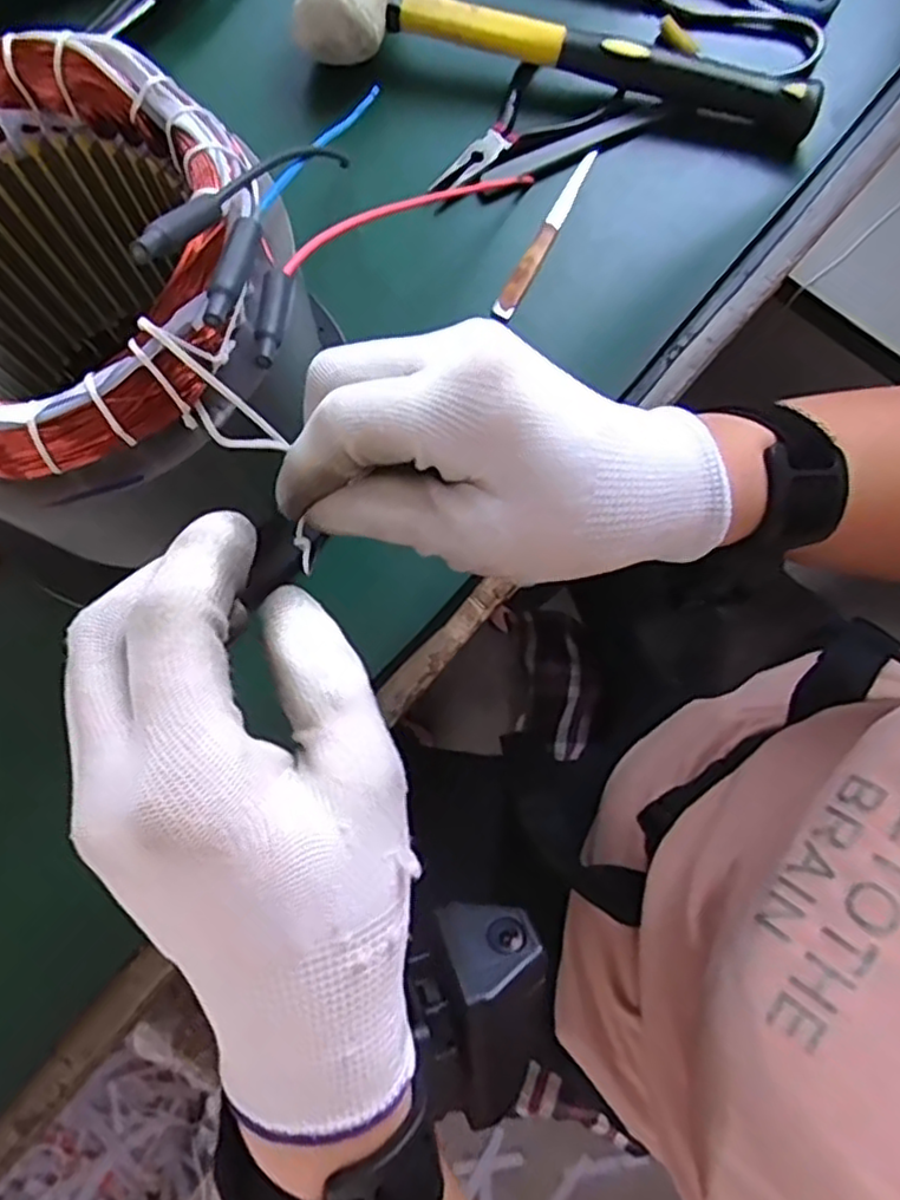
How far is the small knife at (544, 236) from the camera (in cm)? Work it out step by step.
Edges: (597, 152), (497, 318)
True size across the view ≈ 10.4 cm
Size in the image = √((597 - 497)² + (318 - 152)²) = 194 px
Focal length ≈ 760 px
Depth = focal length · true size / size in the image = 760 · 10.4 / 194 = 40.7 cm
